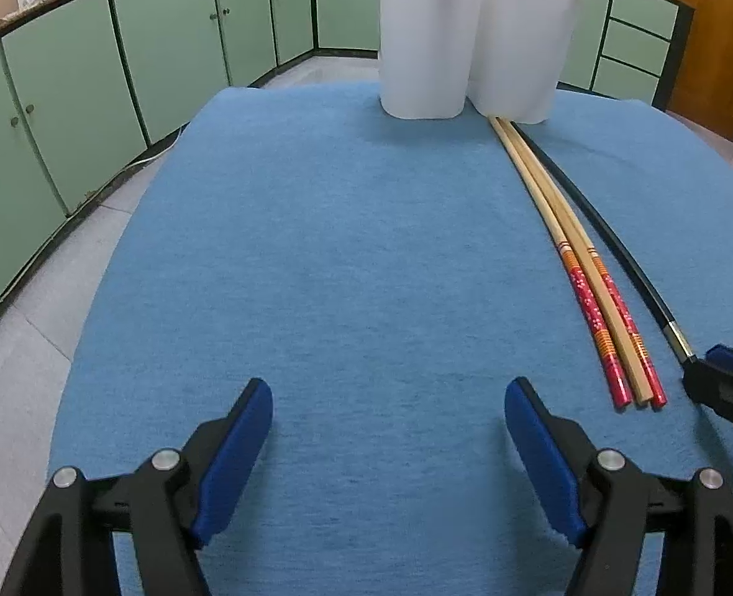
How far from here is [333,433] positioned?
12.3cm

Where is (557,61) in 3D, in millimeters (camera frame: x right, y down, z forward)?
(142, -179, 221)

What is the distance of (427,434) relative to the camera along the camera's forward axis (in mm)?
121

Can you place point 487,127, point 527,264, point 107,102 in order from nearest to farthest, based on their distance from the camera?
1. point 527,264
2. point 487,127
3. point 107,102

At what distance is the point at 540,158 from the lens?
0.228 metres

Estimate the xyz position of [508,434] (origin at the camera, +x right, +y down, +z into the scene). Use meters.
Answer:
(0.048, 0.047, 0.119)

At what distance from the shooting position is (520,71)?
229 mm

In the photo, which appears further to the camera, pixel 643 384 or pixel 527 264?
pixel 527 264

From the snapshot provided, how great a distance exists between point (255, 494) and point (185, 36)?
1630 mm

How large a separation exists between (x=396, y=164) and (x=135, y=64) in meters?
1.371

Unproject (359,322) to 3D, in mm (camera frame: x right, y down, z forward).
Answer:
(-3, 10, 152)

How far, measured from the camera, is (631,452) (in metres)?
0.107

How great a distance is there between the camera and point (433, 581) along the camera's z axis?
3.52 inches

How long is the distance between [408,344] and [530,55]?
0.754 ft

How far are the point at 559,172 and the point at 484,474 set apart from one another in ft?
0.633

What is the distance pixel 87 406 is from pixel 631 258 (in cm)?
27.2

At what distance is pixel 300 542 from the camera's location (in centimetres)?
10.0

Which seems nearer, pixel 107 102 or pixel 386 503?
pixel 386 503

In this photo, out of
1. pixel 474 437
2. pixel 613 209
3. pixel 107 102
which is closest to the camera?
pixel 474 437

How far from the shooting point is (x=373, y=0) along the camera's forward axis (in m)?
1.684

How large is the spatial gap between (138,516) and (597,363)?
0.523 ft

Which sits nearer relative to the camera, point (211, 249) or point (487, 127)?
point (211, 249)

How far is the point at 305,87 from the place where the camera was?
32.5 cm
